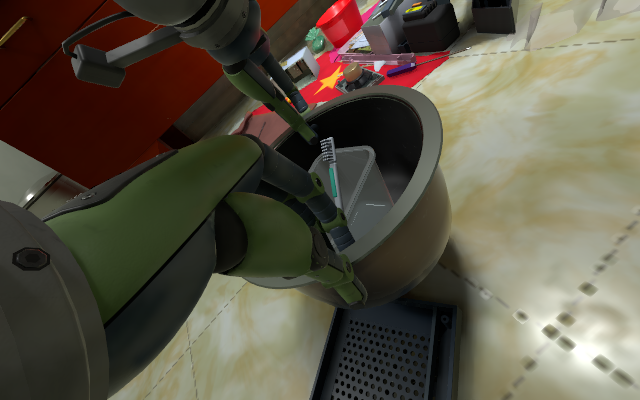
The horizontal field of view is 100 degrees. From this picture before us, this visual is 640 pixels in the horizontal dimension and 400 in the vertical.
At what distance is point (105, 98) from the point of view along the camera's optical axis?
38.16 inches

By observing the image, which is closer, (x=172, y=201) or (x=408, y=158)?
(x=172, y=201)

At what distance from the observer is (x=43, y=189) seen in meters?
1.185

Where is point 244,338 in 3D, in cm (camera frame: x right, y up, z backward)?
(-12.7, -23.3, -45.5)

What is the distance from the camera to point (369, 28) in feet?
2.320

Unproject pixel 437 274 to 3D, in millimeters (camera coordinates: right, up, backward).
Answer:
(144, -91, -330)

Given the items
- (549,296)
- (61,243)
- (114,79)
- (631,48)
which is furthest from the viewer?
(631,48)

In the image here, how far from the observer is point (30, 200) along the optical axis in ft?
3.765

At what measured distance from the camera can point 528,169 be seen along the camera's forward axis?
1.118ft

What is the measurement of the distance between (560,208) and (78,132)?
135.6 centimetres

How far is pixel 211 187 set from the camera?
0.260 feet

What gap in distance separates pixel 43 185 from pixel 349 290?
1605mm

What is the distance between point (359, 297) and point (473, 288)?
0.196 metres

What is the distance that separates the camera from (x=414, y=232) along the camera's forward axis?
20.4 centimetres

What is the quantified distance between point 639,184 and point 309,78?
0.975 metres

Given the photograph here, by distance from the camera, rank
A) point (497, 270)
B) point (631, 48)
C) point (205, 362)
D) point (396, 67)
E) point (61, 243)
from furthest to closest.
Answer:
point (396, 67)
point (205, 362)
point (631, 48)
point (497, 270)
point (61, 243)

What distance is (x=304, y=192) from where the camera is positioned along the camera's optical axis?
0.543 ft

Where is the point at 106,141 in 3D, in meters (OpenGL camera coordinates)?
(-0.811, 0.222, -1.028)

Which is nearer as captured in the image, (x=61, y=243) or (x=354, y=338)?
(x=61, y=243)

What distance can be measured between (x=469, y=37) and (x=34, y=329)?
75.6 centimetres

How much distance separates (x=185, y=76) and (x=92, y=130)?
0.391 metres

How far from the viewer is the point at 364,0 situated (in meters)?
1.264

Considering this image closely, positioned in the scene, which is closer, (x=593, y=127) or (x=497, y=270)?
(x=497, y=270)
